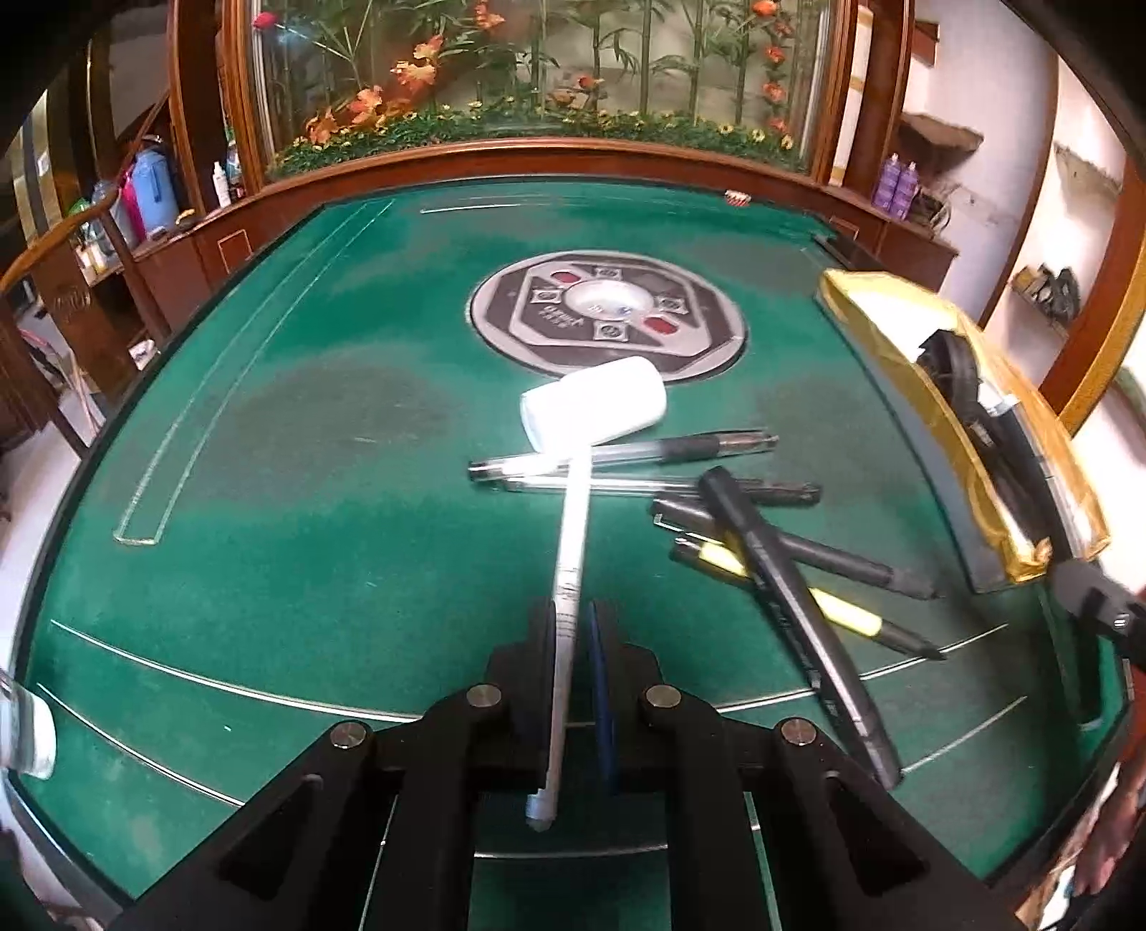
If you measured from the camera, would the green felt gaming table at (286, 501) or the yellow-banded pen at (846, 611) be closer?
the yellow-banded pen
Estimate the distance that separates the green felt gaming table and the white plastic cylinder at (594, 412). (Unit: m)
Approximately 0.148 metres.
Set the gripper width for the white plastic cylinder: how wide is it (m)?
It measures about 0.034 metres.
Tell me the distance from the viewpoint to the slim white pen at (571, 543). (Unit: m)
About 0.160 metres from the camera.
